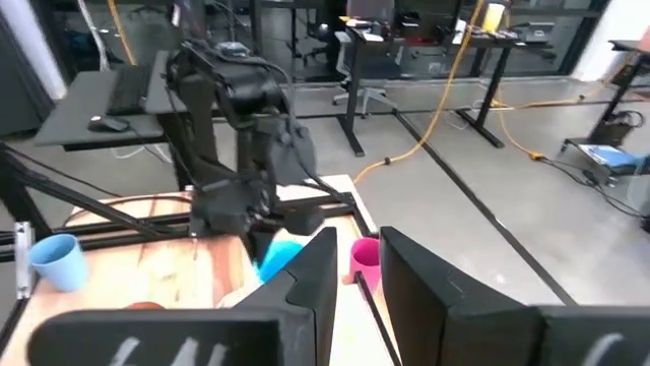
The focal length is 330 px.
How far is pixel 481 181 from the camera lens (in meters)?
2.735

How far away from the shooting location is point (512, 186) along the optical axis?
270.9cm

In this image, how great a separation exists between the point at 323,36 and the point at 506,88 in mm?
2654

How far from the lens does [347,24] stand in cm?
268.5

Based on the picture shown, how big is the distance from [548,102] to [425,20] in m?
2.997

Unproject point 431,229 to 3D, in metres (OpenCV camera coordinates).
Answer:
(0.670, 0.309, 2.219)

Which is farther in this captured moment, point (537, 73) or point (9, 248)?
point (537, 73)

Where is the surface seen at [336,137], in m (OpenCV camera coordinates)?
(0.049, -0.436, 3.169)

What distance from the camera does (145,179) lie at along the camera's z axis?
2362 millimetres

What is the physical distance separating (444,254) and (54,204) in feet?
6.238

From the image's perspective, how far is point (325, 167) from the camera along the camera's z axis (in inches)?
108.29

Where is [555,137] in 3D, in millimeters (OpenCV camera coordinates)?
(2383, -486, 3487)

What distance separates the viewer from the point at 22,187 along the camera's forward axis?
0.639 metres

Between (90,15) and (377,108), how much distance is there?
2.893 m

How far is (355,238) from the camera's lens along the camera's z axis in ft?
2.834

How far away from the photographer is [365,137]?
10.528 feet

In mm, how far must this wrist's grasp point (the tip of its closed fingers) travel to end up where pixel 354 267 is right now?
559

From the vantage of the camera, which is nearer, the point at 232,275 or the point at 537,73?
the point at 232,275

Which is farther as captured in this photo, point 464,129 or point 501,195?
point 464,129

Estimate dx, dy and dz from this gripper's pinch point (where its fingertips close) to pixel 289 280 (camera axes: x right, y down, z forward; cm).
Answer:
(-1.9, 0.2, -4.1)

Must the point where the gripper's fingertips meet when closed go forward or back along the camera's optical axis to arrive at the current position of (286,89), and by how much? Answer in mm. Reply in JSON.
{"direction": "forward", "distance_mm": 332}

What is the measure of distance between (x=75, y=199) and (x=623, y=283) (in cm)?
268.8

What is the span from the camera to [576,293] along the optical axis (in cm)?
187.6

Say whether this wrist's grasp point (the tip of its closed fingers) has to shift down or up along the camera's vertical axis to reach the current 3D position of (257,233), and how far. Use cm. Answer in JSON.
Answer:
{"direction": "down", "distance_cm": 5.0}

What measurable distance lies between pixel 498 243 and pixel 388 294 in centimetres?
236.1

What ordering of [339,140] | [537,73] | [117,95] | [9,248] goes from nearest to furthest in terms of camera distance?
[9,248], [117,95], [339,140], [537,73]

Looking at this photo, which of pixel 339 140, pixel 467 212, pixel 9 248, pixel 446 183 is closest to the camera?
pixel 9 248
